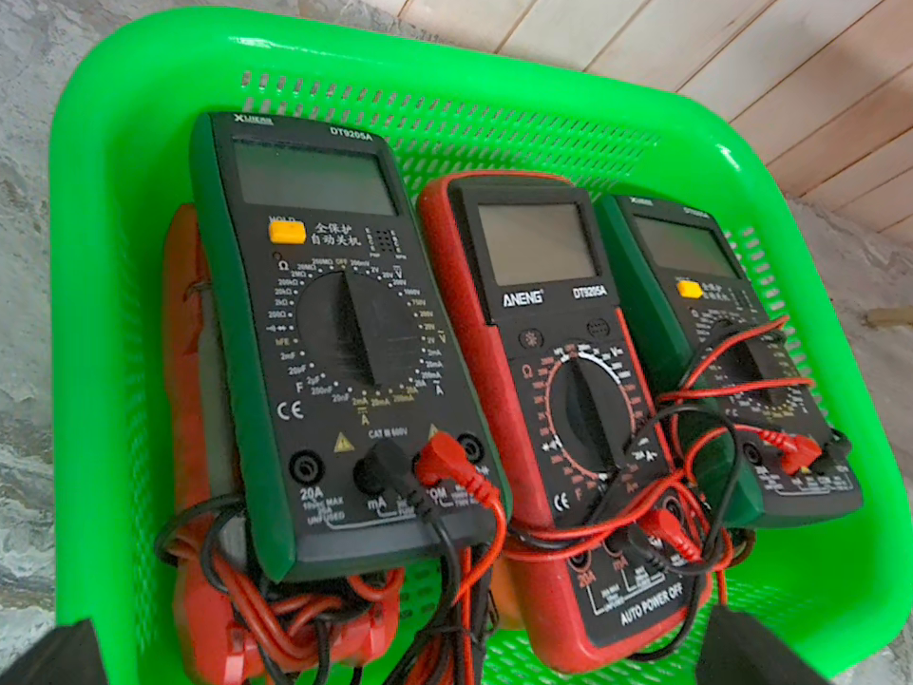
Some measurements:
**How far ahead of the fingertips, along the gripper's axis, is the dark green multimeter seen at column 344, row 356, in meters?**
The along-axis distance from the fingertips to the dark green multimeter seen at column 344, row 356 works out to 0.110 m.

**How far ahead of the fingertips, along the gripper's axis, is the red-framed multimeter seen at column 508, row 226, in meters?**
The along-axis distance from the fingertips to the red-framed multimeter seen at column 508, row 226 works out to 0.188 m.

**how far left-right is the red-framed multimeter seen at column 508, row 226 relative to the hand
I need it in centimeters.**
To be in line with the red-framed multimeter seen at column 508, row 226, the fingertips should slide 4.5 cm right.

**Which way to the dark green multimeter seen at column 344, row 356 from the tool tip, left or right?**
To bring the tool in line with the dark green multimeter seen at column 344, row 356, nudge it left.

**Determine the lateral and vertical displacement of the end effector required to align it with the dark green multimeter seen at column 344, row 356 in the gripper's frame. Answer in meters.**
The in-plane displacement from the gripper axis to the dark green multimeter seen at column 344, row 356 amounts to 0.018 m left and 0.025 m down.

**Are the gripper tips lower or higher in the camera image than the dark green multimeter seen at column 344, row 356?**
In the camera image, the gripper tips appear lower than the dark green multimeter seen at column 344, row 356.

